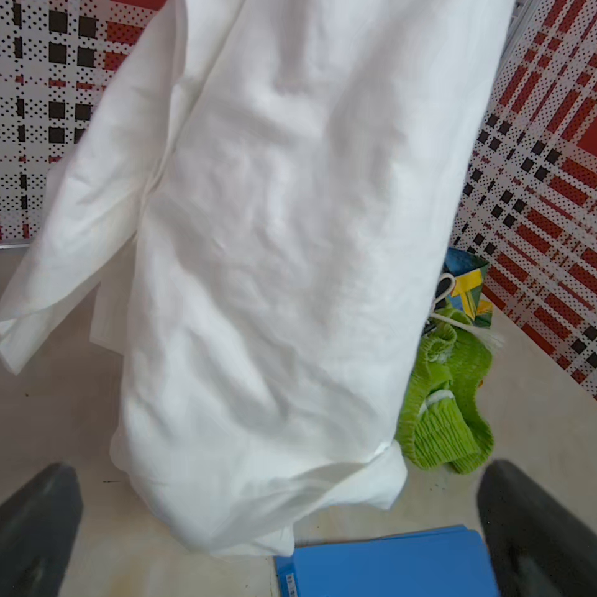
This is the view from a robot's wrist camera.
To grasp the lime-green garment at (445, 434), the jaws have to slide right.
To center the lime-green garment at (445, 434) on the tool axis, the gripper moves 18.7 centimeters to the right and 28.6 centimeters down.
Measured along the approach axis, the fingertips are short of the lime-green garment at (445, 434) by 25.8 centimeters.
